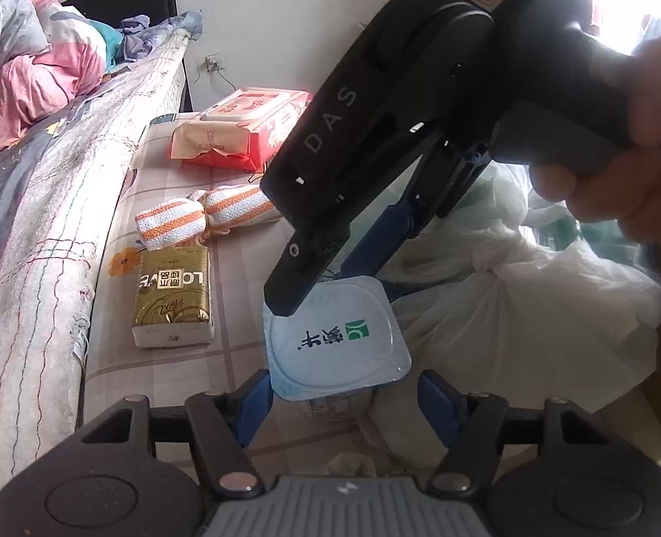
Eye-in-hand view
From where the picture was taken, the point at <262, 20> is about 1.474 m away.
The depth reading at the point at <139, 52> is 0.938 m.
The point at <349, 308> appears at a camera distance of 0.176 m.
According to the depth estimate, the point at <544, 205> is 0.169 m from the camera.
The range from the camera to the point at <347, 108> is 0.081 m.
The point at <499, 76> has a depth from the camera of 0.083 m.
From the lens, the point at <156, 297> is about 0.222 m away.
